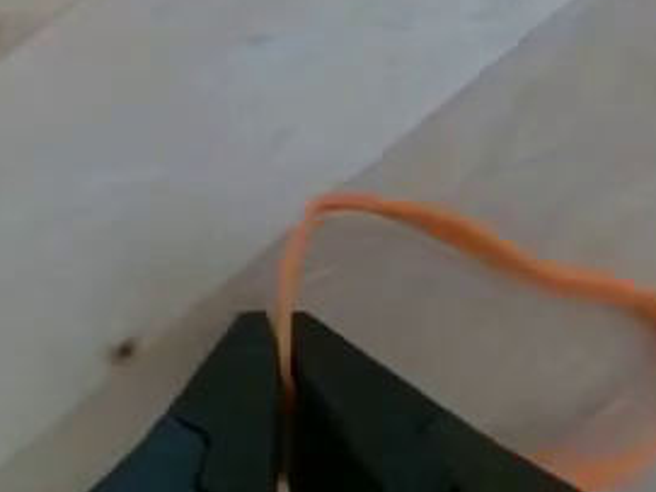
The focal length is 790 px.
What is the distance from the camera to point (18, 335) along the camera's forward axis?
0.102 metres

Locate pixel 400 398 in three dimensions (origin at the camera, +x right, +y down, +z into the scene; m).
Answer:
(0.007, 0.015, 0.081)

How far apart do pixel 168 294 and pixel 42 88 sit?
1.35 inches

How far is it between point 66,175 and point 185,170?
17mm

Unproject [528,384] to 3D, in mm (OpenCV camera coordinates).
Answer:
(27, 19, 114)

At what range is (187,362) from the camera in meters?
0.106

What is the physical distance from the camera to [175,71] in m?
0.109

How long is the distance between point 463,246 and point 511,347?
15 millimetres

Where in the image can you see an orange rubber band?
(553, 301)

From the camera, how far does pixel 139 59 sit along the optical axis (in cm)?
10.8

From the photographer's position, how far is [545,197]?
11.7 centimetres

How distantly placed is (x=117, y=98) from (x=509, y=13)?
5.8 centimetres

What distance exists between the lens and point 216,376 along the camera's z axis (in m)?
0.084

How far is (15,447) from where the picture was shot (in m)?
0.101

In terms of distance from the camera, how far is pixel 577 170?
11.8 centimetres
